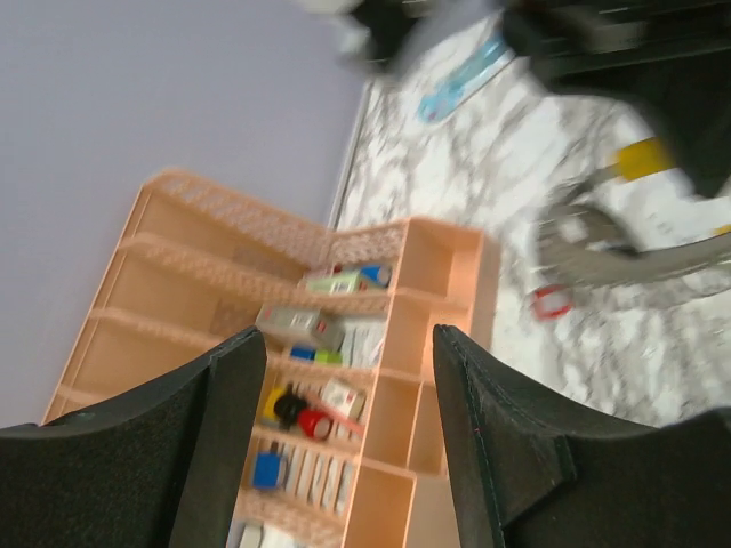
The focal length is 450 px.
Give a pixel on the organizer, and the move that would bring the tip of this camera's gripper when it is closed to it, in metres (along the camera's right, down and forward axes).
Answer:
[173, 287], offset (-0.231, -0.010, 0.391)

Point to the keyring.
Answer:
[594,234]

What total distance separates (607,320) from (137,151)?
53.6 centimetres

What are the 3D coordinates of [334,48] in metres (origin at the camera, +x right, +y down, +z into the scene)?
(-0.062, -0.402, 0.773)

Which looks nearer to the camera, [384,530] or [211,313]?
[384,530]

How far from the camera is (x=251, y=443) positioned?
0.603 m

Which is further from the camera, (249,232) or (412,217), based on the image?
(249,232)

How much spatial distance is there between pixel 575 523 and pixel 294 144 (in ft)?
2.315

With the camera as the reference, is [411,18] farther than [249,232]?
No

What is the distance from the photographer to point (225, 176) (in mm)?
612

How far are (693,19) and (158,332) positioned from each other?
52.0cm

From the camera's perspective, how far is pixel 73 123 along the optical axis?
481mm

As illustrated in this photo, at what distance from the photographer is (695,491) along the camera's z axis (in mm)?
36

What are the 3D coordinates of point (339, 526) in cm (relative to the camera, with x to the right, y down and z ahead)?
(-3.2, 26.6, 48.0)

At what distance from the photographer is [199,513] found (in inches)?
3.56

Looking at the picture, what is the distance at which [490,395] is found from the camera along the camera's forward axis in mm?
87

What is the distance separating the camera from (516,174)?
50.9 centimetres

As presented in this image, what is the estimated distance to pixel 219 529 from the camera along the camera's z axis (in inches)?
4.02

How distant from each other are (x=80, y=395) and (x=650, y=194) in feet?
1.933
